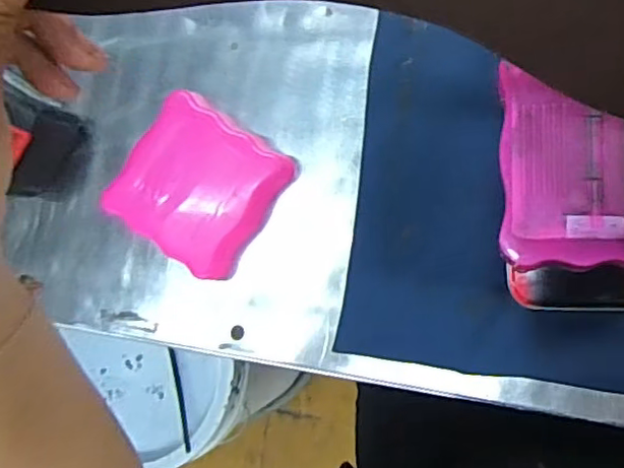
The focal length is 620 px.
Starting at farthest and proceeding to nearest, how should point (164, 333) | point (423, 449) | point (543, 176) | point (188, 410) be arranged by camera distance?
point (188, 410) > point (423, 449) > point (164, 333) > point (543, 176)

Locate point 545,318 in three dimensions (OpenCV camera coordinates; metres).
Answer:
(0.147, 0.053, 0.372)

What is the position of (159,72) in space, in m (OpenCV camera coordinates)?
(-0.113, -0.126, 0.511)

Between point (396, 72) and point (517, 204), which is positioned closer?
point (517, 204)

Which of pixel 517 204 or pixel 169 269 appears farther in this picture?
pixel 169 269

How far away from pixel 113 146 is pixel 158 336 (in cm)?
15.0

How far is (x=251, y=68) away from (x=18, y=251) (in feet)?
0.747

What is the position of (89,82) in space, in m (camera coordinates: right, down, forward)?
(-0.164, -0.118, 0.517)

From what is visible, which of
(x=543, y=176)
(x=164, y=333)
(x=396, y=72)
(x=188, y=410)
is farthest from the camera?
(x=188, y=410)

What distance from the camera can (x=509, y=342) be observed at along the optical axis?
0.378 m

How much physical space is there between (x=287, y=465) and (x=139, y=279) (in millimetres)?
858

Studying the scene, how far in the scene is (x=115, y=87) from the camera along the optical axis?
51.7 centimetres

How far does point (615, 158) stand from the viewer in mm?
266

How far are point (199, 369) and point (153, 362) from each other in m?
0.083

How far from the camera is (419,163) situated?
16.45 inches

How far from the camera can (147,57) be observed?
0.517 metres

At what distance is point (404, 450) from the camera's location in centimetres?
57.3

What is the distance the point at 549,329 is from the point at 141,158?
1.010 feet

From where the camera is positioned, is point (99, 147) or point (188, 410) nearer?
point (99, 147)

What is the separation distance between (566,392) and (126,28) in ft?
1.418

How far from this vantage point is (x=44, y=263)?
0.525 metres

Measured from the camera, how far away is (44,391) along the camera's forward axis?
272 mm

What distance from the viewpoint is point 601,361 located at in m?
0.358
